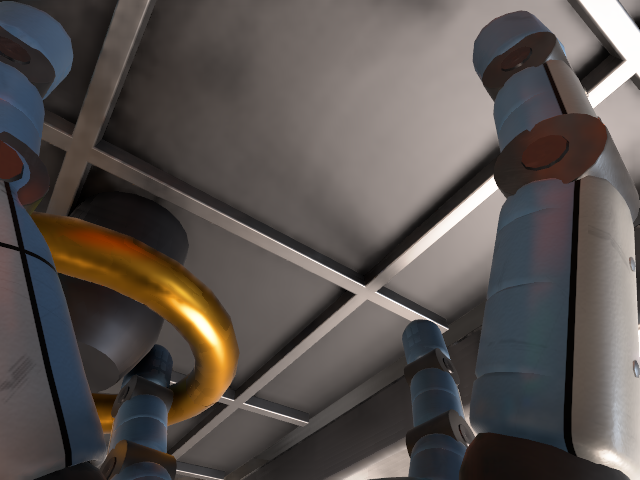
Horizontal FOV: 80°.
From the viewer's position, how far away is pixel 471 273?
203 mm

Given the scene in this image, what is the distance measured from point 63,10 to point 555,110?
143mm

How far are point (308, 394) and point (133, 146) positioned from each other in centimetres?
20.8

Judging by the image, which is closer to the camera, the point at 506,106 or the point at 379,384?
the point at 506,106

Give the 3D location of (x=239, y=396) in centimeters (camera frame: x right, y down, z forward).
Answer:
(-5.5, 10.7, 26.2)

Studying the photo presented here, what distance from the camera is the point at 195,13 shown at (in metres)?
0.12

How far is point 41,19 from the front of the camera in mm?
88

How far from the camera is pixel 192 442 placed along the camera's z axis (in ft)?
1.01

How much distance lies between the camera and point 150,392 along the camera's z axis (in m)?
0.15

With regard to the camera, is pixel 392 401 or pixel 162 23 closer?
pixel 162 23

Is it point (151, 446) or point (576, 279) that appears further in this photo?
point (151, 446)

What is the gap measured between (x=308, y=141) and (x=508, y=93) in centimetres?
8.5

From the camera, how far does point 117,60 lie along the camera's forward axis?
123 mm

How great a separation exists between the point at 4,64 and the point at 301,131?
94 millimetres

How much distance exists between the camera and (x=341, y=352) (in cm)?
24.7

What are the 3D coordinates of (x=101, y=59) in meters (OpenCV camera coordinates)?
(-0.070, -0.058, 0.122)

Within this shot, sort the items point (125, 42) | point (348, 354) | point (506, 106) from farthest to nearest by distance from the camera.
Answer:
point (348, 354) > point (125, 42) > point (506, 106)

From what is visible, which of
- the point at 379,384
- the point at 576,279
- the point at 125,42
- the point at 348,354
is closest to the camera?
the point at 576,279

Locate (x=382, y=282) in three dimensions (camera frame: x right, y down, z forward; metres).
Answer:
(0.031, 0.021, 0.193)

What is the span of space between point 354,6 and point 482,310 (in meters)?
0.20

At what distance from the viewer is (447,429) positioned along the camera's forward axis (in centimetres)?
12.1

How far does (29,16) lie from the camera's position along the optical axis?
0.09 m

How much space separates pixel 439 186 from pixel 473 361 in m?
0.11
